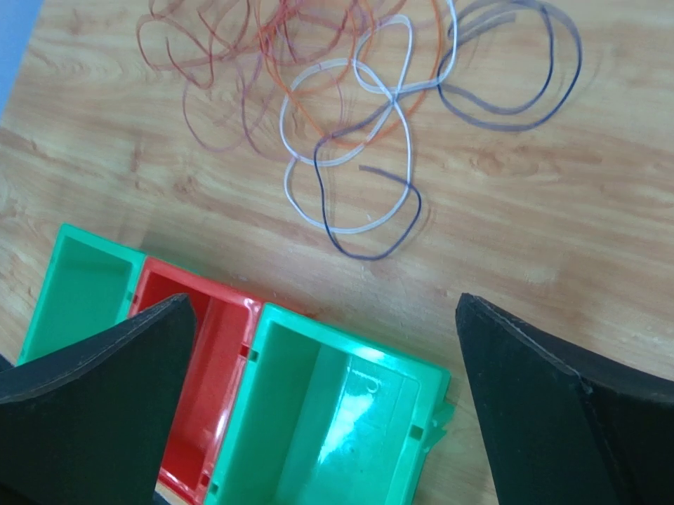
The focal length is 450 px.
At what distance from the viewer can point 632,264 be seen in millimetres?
279

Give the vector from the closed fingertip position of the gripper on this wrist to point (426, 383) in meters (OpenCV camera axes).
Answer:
(0.053, 0.056, 0.101)

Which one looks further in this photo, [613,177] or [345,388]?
[345,388]

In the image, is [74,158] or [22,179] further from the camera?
[22,179]

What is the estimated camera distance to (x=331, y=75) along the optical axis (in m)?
0.402

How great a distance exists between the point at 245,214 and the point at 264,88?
12.5 cm

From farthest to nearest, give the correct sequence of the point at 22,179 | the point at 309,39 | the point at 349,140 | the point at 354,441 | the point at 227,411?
the point at 22,179
the point at 309,39
the point at 349,140
the point at 354,441
the point at 227,411

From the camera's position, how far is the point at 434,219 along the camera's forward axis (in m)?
0.339

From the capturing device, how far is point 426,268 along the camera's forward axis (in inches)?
13.19

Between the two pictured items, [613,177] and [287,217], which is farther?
[287,217]

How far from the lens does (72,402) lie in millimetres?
77

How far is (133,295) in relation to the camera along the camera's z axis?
354mm

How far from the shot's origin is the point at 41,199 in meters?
0.566

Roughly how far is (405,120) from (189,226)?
232 millimetres

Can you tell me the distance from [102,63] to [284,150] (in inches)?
12.69

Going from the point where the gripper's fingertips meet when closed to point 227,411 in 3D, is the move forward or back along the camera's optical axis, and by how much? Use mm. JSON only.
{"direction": "forward", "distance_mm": 161}

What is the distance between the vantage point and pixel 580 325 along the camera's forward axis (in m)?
0.286

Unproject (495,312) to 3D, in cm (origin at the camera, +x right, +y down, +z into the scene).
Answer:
(4.1, 1.6, 11.8)

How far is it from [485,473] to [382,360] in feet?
0.374

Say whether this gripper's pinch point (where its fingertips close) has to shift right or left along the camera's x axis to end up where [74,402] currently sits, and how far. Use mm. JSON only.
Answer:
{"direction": "left", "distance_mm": 42}

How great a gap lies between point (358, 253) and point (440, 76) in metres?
0.153

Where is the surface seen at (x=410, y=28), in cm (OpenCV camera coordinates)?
(6.1, -18.6, 37.4)

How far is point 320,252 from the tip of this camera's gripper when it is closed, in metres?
0.228

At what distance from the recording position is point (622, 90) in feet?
0.976

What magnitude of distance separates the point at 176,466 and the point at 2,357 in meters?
0.345

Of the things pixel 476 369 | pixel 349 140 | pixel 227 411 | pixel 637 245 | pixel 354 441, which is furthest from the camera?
pixel 349 140

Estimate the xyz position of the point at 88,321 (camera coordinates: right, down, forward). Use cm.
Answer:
(-25.9, 7.2, 46.4)
